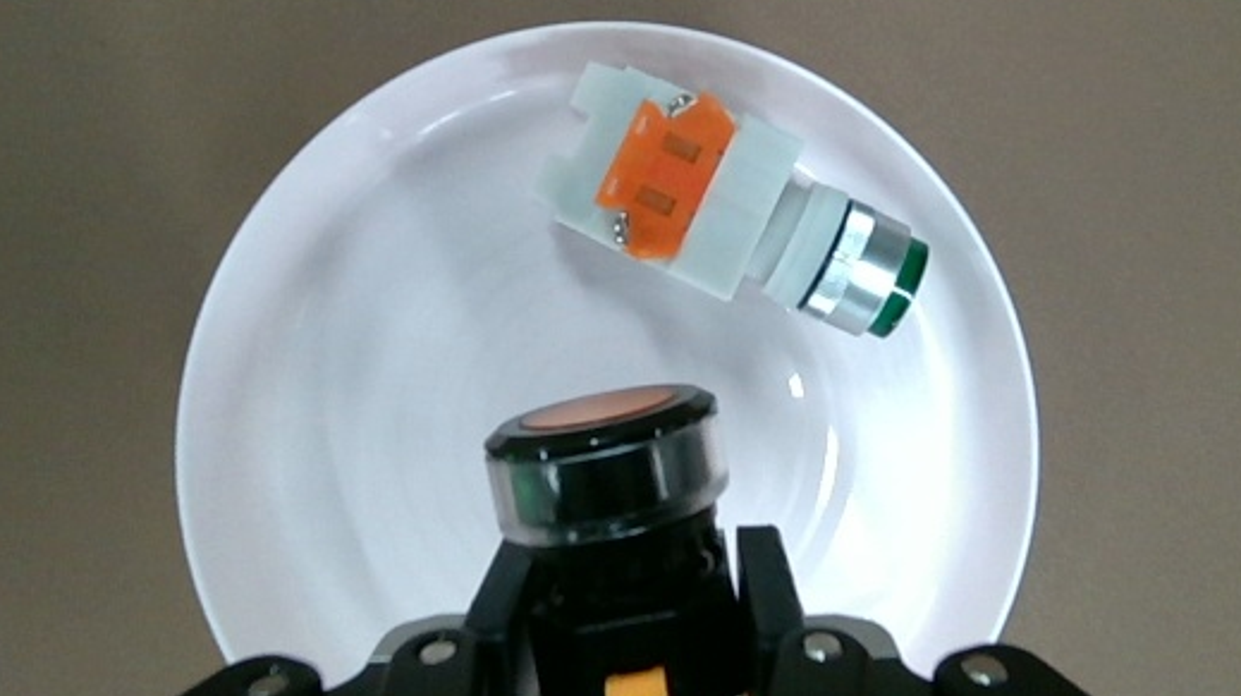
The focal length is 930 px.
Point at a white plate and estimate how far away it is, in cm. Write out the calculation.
Pixel: (400, 302)
Endpoints: (187, 359), (1021, 342)
Size in the image = √((1021 − 187)² + (359 − 342)²) = 834 px
True size ≈ 18.0 cm
Distance = focal length × true size / size in the image = 930 × 18.0 / 834 = 20.1 cm
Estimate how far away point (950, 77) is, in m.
0.22
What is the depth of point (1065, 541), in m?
0.21
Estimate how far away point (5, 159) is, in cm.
21.4
